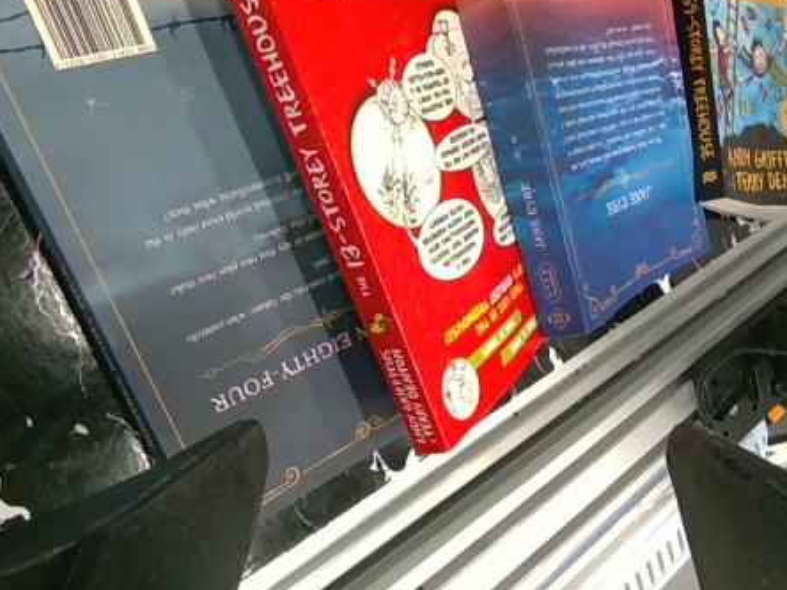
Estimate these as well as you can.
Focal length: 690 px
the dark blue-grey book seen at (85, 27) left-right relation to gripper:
left
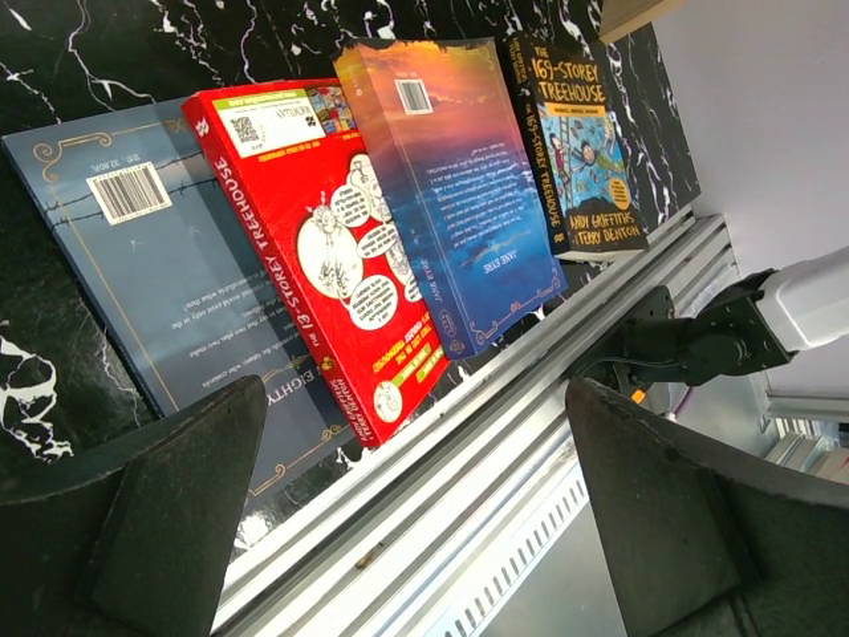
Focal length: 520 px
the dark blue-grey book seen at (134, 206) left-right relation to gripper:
left
